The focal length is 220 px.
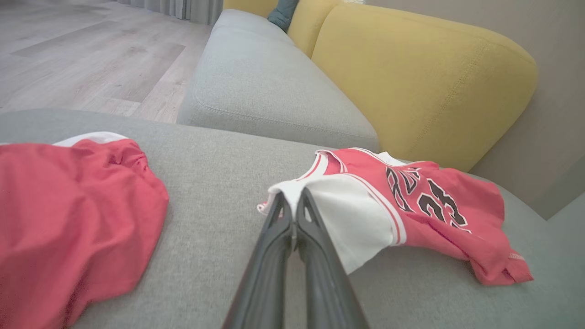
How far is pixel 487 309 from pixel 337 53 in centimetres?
115.2

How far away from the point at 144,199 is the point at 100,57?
5.439 feet

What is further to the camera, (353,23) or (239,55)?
(353,23)

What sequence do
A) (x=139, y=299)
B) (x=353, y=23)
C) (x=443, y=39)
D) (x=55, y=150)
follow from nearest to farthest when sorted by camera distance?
1. (x=139, y=299)
2. (x=55, y=150)
3. (x=443, y=39)
4. (x=353, y=23)

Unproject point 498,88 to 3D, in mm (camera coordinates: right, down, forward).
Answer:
(511, -213, 529)

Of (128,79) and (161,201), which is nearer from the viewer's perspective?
(161,201)

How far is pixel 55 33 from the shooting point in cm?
135.7

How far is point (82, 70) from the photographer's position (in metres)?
1.11

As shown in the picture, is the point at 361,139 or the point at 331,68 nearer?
the point at 361,139

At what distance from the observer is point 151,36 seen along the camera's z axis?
73.49 inches

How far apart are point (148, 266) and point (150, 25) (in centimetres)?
285.9

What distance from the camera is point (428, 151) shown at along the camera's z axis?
0.63 m

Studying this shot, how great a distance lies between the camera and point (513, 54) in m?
0.50

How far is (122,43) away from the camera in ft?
5.11

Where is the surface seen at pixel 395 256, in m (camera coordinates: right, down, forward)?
(0.112, 0.089, 0.242)

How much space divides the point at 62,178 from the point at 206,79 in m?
0.50

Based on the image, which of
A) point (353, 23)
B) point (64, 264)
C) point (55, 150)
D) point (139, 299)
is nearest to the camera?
point (64, 264)

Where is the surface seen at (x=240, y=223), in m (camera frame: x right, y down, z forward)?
(-0.052, 0.048, 0.221)

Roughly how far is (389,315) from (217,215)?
0.593 feet

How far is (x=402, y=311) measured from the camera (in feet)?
0.65

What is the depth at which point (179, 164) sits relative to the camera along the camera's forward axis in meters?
0.26

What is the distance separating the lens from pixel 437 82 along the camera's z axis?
562 millimetres

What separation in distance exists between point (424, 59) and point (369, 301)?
0.67 m
